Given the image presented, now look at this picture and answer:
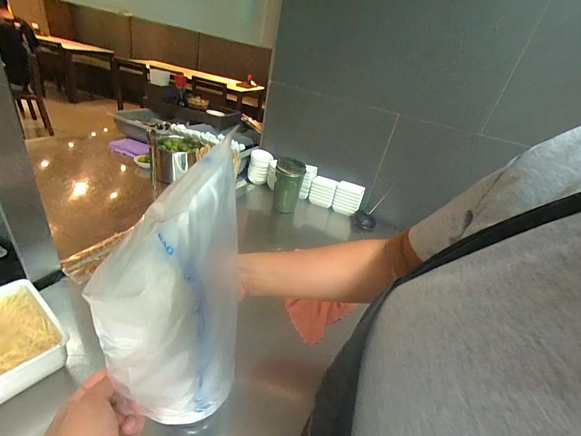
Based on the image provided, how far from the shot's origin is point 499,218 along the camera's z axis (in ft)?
0.730

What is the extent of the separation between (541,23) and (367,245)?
1.946ft

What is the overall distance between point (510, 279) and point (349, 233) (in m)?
0.712

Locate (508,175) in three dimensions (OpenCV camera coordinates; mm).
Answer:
(185, -36, 239)

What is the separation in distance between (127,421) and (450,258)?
1.069 feet

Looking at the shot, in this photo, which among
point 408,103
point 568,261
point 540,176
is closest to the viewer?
point 568,261

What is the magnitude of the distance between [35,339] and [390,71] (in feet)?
2.643

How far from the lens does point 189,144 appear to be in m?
0.911

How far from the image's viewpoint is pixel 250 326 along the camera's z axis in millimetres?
533

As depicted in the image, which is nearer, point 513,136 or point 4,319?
point 4,319

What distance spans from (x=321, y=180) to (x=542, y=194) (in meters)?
0.720

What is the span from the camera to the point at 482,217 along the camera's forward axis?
0.239 m

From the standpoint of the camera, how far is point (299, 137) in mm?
1091

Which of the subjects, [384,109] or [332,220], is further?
[332,220]

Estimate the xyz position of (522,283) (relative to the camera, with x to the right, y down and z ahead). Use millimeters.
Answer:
(130, 37, 157)

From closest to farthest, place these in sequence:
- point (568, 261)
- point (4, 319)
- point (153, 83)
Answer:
point (568, 261) < point (4, 319) < point (153, 83)

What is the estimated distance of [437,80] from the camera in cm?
67.9

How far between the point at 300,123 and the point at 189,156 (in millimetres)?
429

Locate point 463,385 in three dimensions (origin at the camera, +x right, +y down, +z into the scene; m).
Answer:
(0.088, 0.086, 0.144)

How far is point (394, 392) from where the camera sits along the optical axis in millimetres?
172

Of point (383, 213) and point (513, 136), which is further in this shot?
point (383, 213)

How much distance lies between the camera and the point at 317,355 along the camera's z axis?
1.762 ft

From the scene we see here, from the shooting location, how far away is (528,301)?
0.146 m
